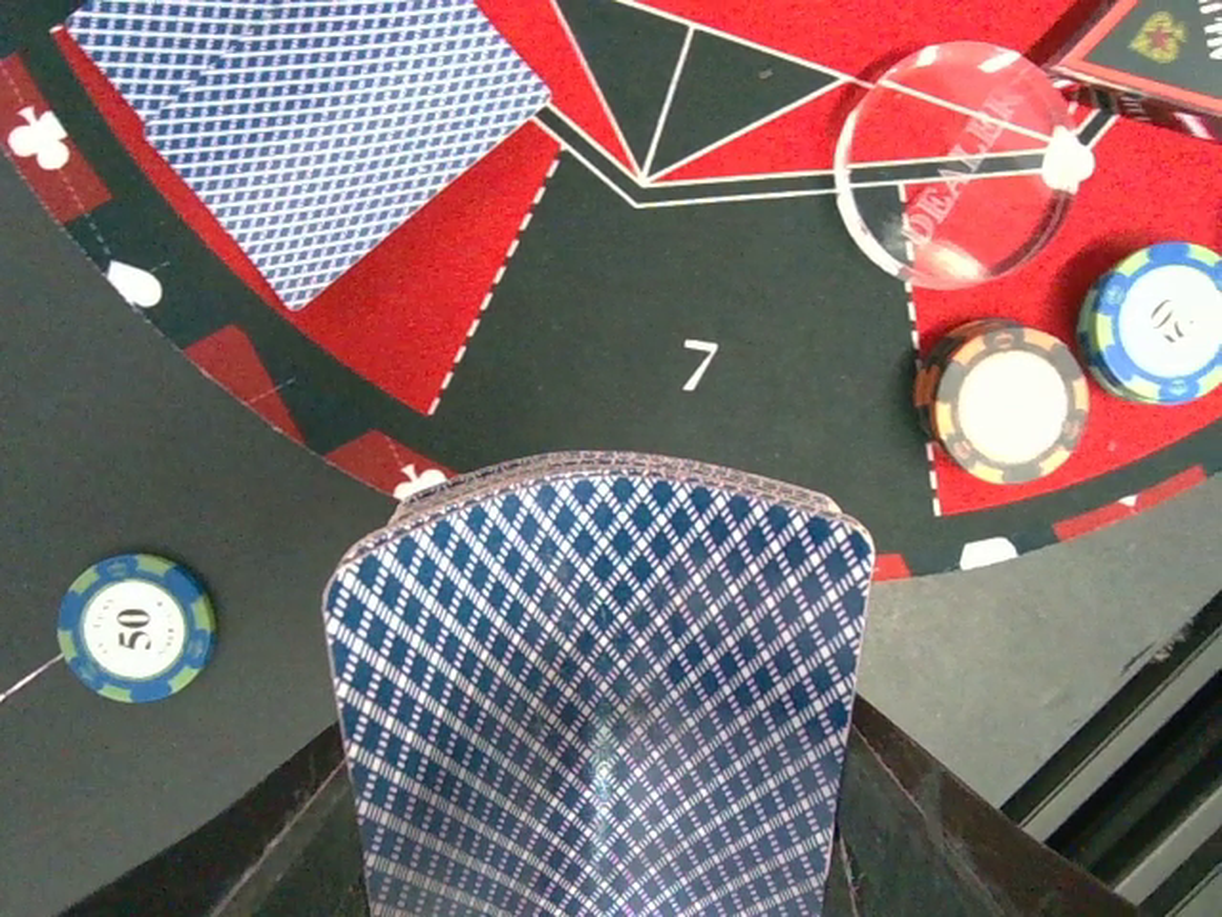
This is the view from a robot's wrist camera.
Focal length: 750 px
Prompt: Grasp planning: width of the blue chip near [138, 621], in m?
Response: 0.042 meters

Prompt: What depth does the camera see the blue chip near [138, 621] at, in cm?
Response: 19.8 centimeters

